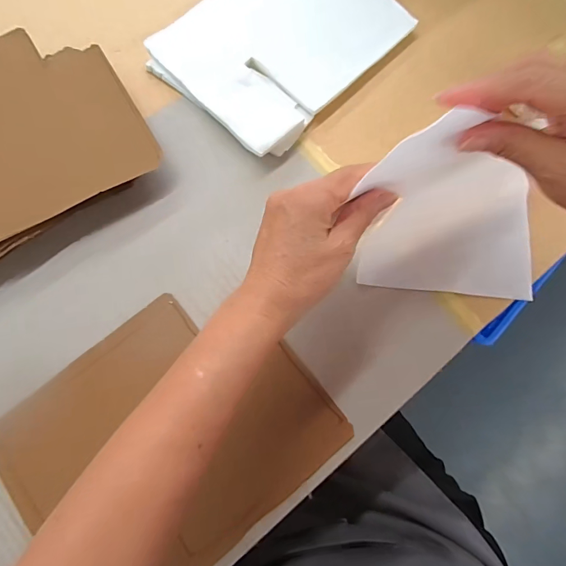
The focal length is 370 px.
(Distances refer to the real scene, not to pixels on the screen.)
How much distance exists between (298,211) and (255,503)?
0.23 m

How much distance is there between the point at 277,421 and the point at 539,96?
0.29m

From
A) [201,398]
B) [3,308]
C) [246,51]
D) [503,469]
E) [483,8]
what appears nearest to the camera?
[201,398]

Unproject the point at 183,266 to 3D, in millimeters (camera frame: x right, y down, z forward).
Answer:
(-95, -17, 350)

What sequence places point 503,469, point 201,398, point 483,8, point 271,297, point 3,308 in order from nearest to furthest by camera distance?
point 201,398
point 271,297
point 3,308
point 483,8
point 503,469

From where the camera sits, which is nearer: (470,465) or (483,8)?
(483,8)

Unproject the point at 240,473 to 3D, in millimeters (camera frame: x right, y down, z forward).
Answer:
(-34, 153, 308)

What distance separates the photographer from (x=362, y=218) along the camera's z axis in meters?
0.26

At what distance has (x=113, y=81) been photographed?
342 mm

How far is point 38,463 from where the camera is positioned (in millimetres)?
298

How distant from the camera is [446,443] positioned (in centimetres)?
112.6

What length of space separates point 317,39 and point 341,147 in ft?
0.41

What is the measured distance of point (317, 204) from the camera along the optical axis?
23.6cm

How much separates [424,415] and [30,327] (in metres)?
1.11

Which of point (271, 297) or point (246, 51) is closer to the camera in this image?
point (271, 297)

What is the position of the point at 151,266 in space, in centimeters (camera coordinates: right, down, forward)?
(-12.5, -1.6, 34.9)

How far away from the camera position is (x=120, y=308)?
343 millimetres

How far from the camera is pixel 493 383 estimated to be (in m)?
1.11

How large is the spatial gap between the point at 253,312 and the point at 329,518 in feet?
0.90

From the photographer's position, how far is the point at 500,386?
1106 millimetres

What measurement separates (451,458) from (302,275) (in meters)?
1.11

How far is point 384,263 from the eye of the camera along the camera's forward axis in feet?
1.15

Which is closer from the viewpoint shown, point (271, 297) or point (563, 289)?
point (271, 297)
